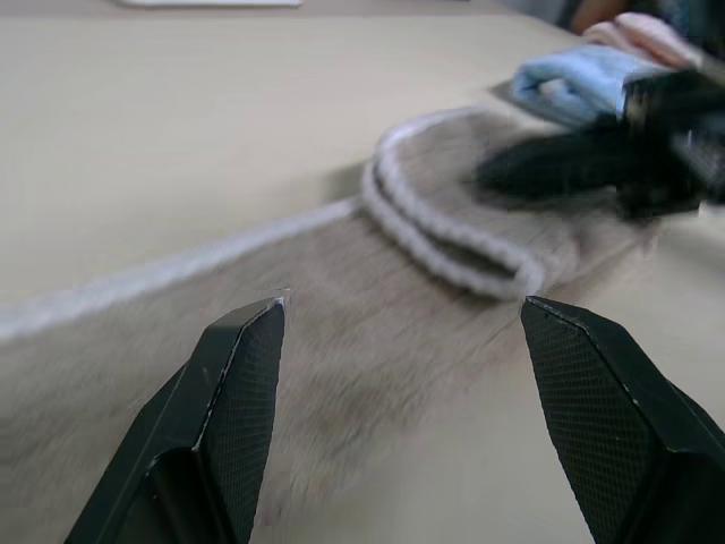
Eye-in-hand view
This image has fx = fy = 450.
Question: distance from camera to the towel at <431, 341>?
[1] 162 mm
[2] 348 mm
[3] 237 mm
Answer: 1

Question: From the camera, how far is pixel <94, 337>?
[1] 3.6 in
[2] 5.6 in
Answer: 2

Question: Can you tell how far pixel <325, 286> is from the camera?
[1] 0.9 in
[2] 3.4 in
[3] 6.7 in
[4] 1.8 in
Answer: 3

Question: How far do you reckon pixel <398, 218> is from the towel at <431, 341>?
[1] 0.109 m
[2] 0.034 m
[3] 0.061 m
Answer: 3

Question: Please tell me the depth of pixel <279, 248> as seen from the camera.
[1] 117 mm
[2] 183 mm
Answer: 2

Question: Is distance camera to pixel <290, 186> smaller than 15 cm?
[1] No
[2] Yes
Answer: 1

